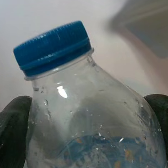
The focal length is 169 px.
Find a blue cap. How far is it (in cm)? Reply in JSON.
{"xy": [52, 43], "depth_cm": 6.1}
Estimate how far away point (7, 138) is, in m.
0.063
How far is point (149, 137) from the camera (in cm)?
6.8
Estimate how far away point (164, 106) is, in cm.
7.6
